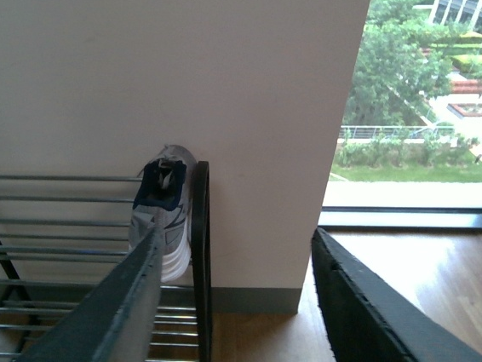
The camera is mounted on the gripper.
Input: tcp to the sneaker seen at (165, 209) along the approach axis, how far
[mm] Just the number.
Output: 239
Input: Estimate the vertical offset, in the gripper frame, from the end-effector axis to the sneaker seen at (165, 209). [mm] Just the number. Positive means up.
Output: -177
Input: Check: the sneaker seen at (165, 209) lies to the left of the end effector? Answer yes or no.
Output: yes
